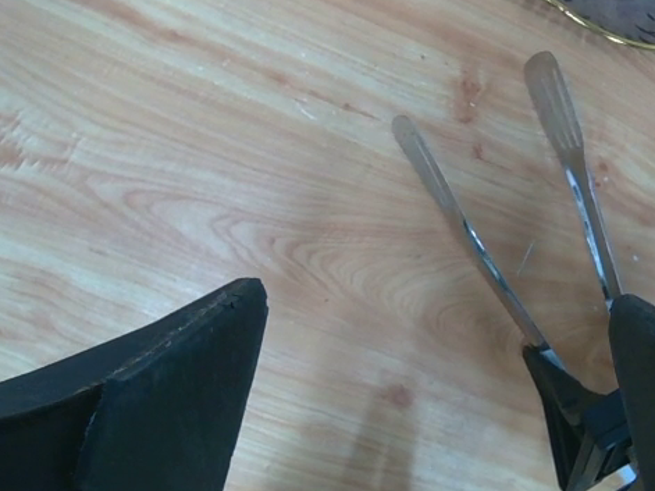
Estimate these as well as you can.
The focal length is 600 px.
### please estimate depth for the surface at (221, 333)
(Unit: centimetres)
12.7 centimetres

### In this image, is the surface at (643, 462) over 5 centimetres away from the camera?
yes

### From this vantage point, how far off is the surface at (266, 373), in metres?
0.324 metres

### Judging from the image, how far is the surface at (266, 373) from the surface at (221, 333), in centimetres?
20.3 centimetres

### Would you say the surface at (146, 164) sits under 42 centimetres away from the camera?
yes

